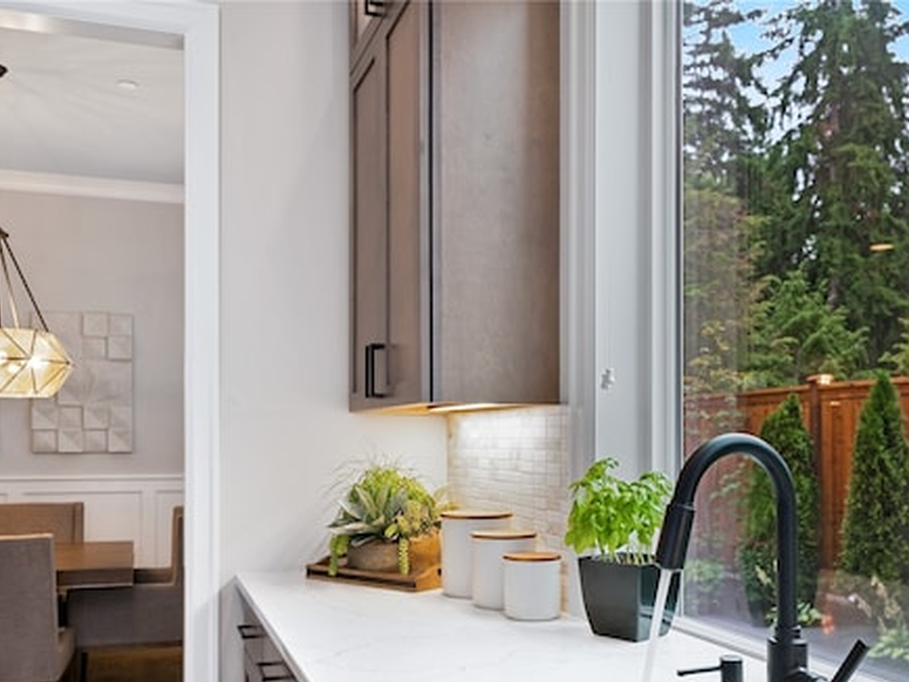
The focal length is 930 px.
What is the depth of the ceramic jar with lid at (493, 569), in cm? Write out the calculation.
Endpoints: (499, 530), (499, 611)
Actual span ≈ 17.5 cm
Span in pixels = 611 − 530 = 81 px
Distance from the camera = focal length × actual span ÷ span in pixels = 930 × 17.5 ÷ 81 = 200.9 cm
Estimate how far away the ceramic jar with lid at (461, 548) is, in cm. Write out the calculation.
Endpoints: (469, 509), (469, 598)
Actual span ≈ 20.7 cm
Span in pixels = 598 − 509 = 89 px
Distance from the camera = focal length × actual span ÷ span in pixels = 930 × 20.7 ÷ 89 = 216.3 cm
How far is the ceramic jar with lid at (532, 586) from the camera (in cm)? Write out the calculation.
Endpoints: (532, 551), (532, 621)
Actual span ≈ 14.2 cm
Span in pixels = 621 − 551 = 70 px
Distance from the camera = focal length × actual span ÷ span in pixels = 930 × 14.2 ÷ 70 = 188.7 cm
